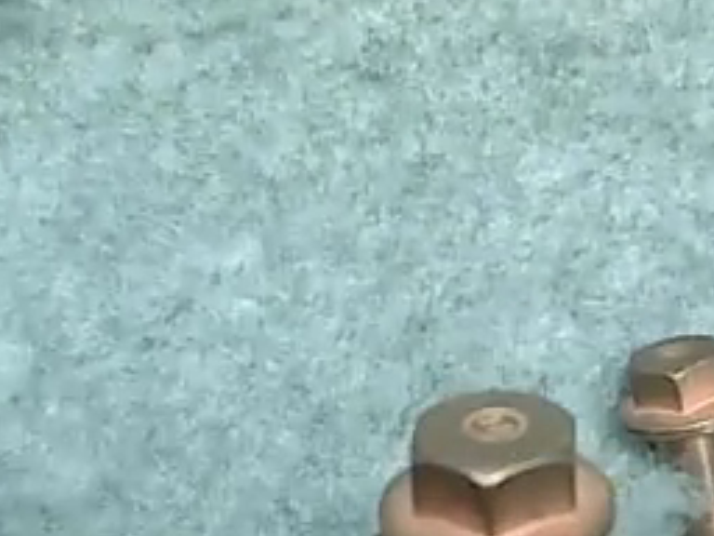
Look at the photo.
[INFO] z offset the surface at column 642, row 288 from the bolt at column 497, row 489: 8.0 cm
[INFO] point-to-point distance the bolt at column 497, row 489–the surface at column 400, row 403: 8.6 cm
[INFO] depth to the surface at column 400, row 403: 19.0 cm
[INFO] distance from the surface at column 135, row 110 to the surface at column 695, row 333: 8.8 cm
[INFO] lens-to-surface at column 695, row 333 distance: 18.4 cm
